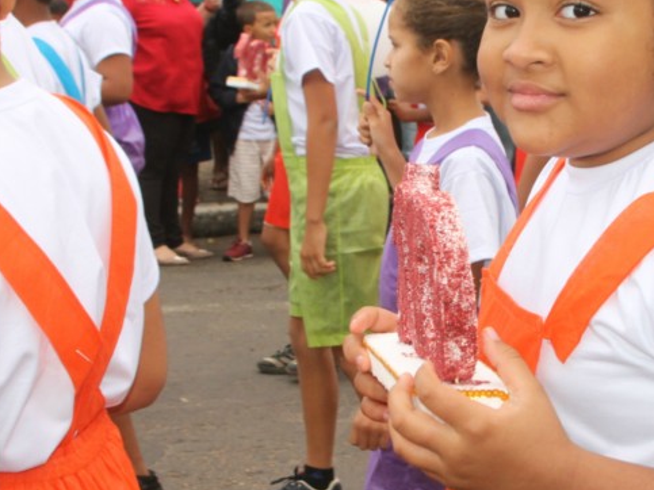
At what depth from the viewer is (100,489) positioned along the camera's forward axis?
198cm

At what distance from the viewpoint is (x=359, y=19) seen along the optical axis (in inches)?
204

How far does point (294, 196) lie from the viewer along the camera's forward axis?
521 cm

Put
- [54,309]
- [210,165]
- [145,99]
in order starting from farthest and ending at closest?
1. [210,165]
2. [145,99]
3. [54,309]

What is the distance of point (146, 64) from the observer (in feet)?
29.2

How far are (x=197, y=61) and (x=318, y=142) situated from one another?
4.33 meters

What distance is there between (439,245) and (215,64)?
813 centimetres

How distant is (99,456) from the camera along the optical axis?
6.58 ft

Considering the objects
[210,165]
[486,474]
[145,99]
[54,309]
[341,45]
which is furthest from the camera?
[210,165]

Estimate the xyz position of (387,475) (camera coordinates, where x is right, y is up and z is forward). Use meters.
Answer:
(0.15, -0.58, 3.54)

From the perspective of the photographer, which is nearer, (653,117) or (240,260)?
(653,117)

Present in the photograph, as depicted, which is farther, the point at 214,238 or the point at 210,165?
the point at 210,165

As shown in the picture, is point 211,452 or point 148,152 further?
point 148,152

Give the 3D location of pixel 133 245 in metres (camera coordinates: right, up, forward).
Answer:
(-0.28, 0.00, 2.04)

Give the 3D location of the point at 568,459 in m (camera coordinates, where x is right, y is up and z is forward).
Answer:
(0.24, -0.22, 1.42)

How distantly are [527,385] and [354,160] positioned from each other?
3840 millimetres

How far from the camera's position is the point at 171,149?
908cm

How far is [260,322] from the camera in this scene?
7.50 meters

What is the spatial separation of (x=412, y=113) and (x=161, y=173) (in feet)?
16.2

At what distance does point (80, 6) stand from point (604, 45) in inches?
209

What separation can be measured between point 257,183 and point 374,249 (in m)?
4.16

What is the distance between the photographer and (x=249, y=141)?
9078 mm

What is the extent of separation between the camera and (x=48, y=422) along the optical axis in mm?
1891
